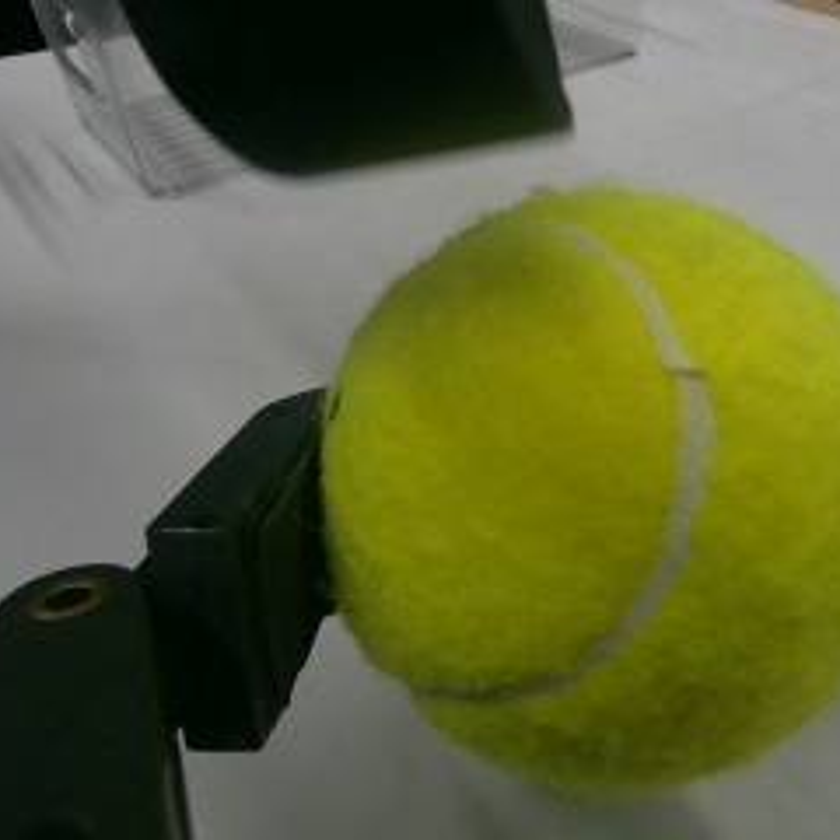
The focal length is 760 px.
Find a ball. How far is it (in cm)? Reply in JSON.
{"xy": [621, 488], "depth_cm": 5.3}
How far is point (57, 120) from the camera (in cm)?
31.1
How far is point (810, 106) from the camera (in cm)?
33.8
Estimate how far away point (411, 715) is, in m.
0.14
